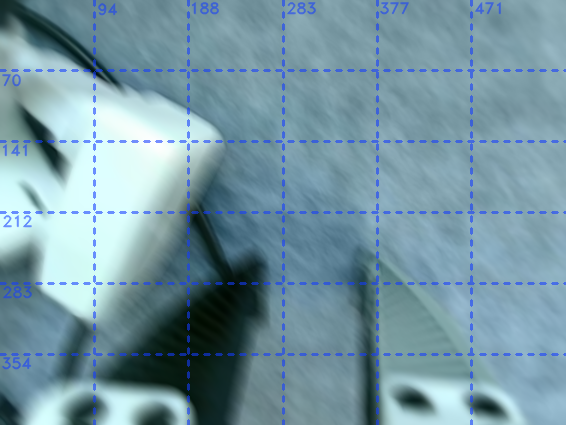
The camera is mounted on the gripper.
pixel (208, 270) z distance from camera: 13.9 centimeters
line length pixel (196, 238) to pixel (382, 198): 5.9 centimeters
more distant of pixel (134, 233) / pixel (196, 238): Pixel (196, 238)
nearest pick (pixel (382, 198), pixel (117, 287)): Pixel (117, 287)
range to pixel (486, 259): 12.8 centimeters
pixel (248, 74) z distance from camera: 12.0 centimeters
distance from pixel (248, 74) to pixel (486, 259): 9.0 centimeters
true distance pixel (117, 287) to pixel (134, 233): 1.6 centimeters
